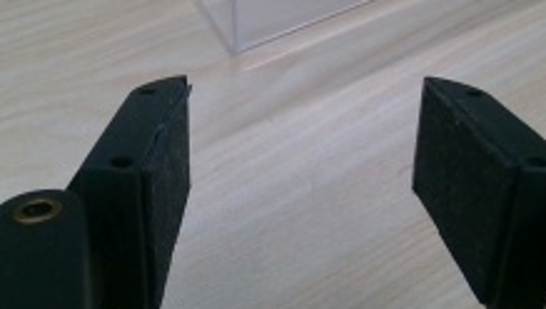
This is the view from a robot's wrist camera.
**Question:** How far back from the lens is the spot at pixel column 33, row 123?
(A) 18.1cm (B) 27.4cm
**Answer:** (A) 18.1cm

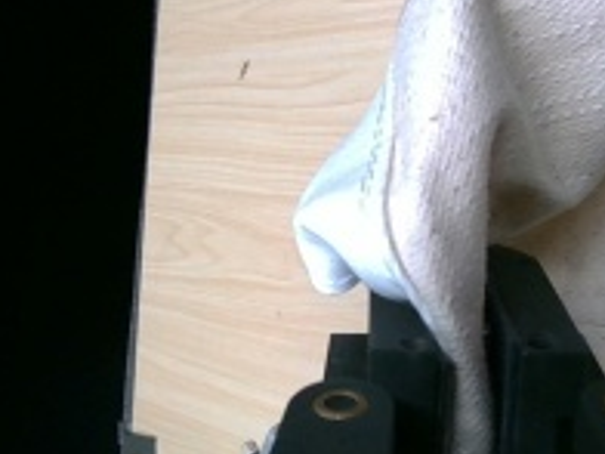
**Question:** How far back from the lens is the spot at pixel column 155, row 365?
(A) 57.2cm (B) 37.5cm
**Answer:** (A) 57.2cm

